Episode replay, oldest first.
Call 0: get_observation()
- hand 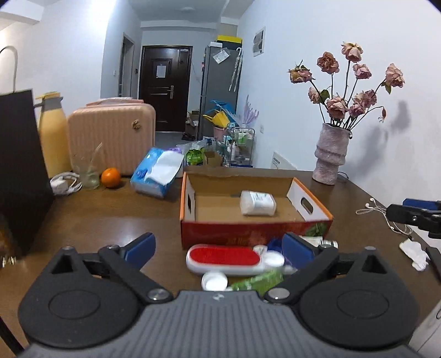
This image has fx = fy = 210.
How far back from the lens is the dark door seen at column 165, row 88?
About 4.310 metres.
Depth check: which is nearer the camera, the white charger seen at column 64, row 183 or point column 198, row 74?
Closer: the white charger seen at column 64, row 183
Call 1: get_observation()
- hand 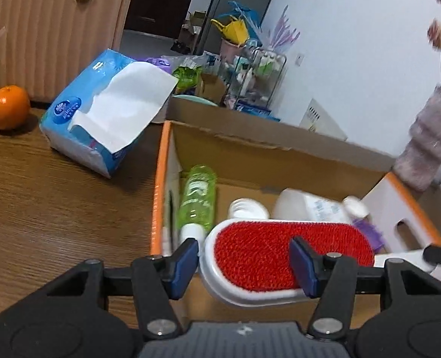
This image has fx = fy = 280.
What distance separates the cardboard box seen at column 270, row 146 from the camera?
Somewhere near 0.329 metres.
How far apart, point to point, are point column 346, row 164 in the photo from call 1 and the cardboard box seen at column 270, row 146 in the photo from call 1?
roughly 0.116 metres
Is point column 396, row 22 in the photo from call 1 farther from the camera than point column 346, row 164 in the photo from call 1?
yes
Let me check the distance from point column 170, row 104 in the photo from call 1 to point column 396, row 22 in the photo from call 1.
1.057 metres or so.
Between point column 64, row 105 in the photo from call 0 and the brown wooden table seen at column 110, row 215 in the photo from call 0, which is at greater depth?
It's point column 64, row 105 in the photo from call 0.
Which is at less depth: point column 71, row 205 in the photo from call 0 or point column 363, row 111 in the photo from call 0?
Point column 71, row 205 in the photo from call 0, I think.
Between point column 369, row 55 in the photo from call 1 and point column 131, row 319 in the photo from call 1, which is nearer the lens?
Point column 131, row 319 in the photo from call 1, I think.
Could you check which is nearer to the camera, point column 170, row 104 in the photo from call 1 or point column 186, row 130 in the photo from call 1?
Point column 186, row 130 in the photo from call 1, it seems.
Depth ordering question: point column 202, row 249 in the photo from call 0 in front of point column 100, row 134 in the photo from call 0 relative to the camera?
yes
